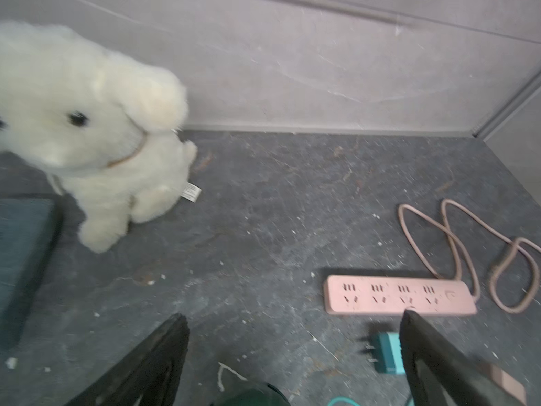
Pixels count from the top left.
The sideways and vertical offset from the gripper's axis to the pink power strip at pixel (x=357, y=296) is 0.087 m right and 0.164 m down.
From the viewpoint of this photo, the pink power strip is 0.312 m away.
